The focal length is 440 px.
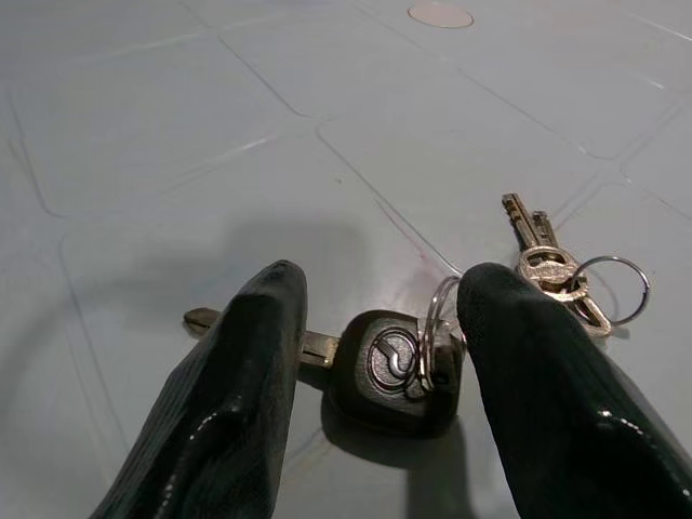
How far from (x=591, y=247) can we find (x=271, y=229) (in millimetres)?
113

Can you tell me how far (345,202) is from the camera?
0.519 ft

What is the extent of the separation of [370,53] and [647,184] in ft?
0.492

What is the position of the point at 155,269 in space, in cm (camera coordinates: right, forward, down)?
(-5.8, 13.1, 0.5)

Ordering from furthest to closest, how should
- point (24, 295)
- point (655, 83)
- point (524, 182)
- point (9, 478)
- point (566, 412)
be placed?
point (655, 83)
point (524, 182)
point (24, 295)
point (9, 478)
point (566, 412)

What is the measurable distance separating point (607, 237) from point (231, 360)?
148mm

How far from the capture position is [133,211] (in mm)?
145

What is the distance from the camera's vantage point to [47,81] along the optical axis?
190 millimetres

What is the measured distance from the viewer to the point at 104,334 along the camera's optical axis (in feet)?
0.379

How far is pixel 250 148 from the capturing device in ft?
0.568

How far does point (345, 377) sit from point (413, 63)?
0.190 m

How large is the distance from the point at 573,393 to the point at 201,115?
0.570ft

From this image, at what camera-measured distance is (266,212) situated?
151 millimetres

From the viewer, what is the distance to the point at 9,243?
0.132 m

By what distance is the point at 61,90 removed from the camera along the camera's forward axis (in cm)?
18.7

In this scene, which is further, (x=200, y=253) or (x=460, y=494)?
(x=200, y=253)

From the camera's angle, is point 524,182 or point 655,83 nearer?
point 524,182

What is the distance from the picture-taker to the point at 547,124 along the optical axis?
20.5cm

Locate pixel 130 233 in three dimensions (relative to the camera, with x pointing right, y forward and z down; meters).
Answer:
(-0.070, 0.139, -0.007)

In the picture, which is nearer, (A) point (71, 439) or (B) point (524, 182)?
(A) point (71, 439)

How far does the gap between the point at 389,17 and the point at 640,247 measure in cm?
20.0

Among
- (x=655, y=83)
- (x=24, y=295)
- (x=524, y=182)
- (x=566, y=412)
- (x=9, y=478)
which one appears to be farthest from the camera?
(x=655, y=83)

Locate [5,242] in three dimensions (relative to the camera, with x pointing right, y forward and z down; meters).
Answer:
(-0.104, 0.132, -0.003)
